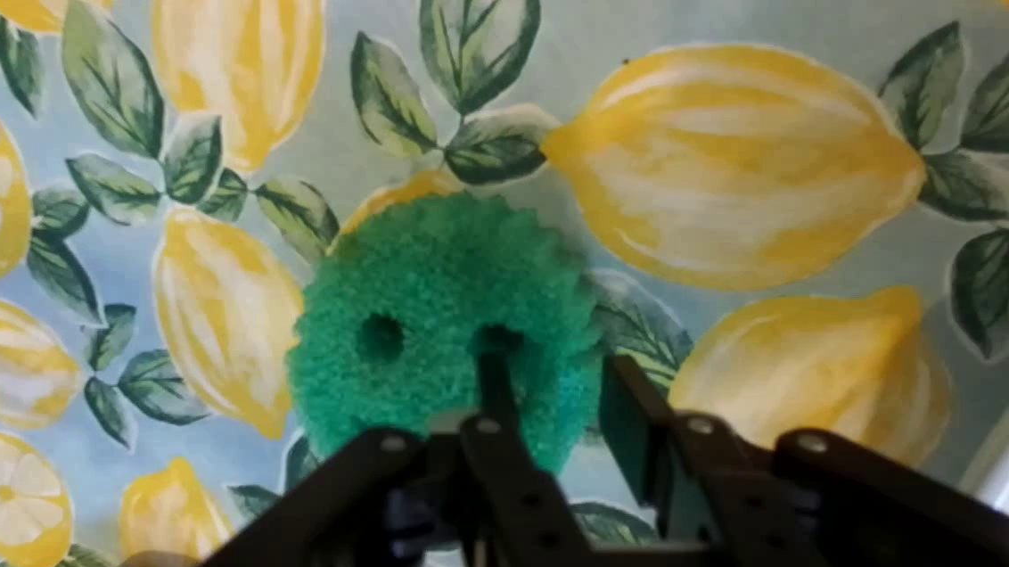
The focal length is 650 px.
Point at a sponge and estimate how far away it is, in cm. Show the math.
Location: (420, 294)
Opposite edges: (298, 320), (605, 338)
Apparent size = √((605 − 298)² + (338 − 320)²) = 308 px
Physical size ≈ 9.2 cm
Depth = focal length × physical size ÷ apparent size = 650 × 9.2 ÷ 308 = 19.4 cm
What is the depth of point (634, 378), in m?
0.152
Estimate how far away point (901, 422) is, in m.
0.188
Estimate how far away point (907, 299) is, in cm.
17.9
